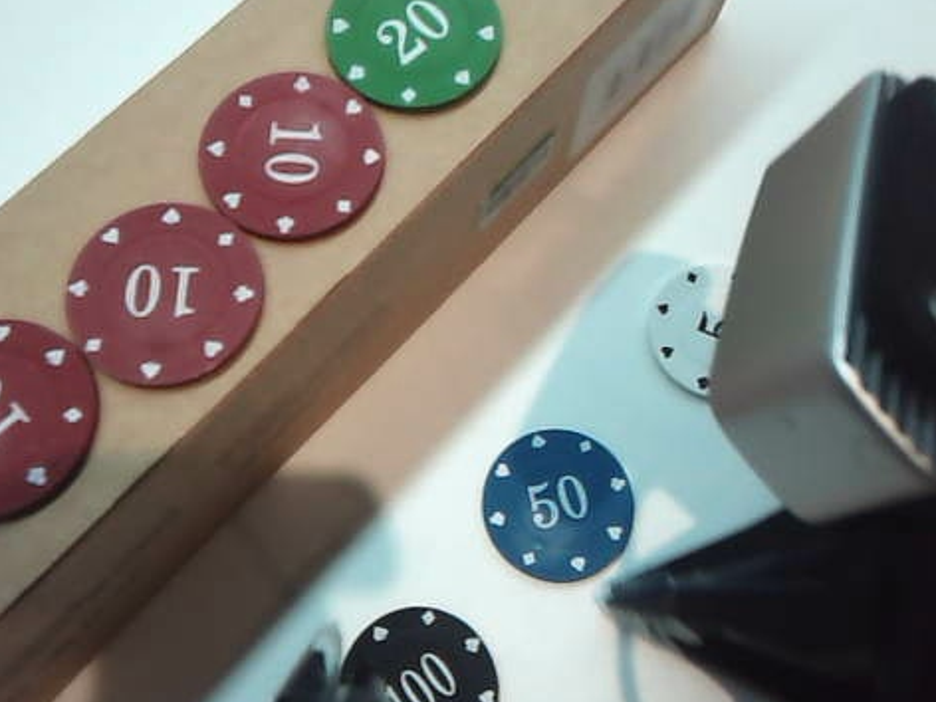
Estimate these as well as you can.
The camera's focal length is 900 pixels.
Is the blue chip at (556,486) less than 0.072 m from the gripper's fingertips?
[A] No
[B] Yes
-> [A]
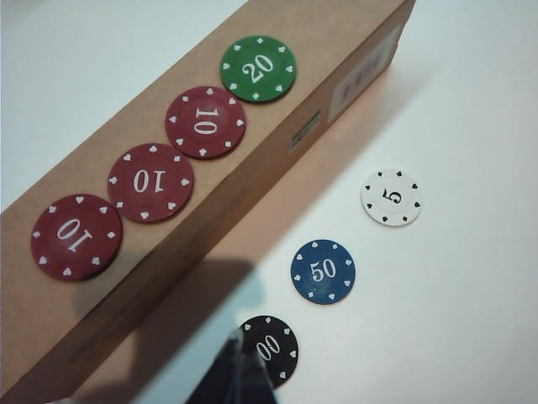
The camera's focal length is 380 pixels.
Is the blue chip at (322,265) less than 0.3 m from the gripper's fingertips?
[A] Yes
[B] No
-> [A]
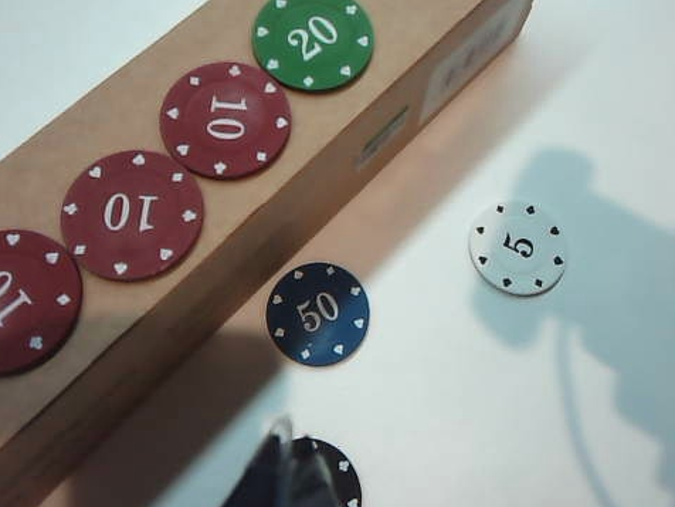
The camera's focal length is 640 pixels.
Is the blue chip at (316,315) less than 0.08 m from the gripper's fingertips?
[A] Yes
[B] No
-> [B]
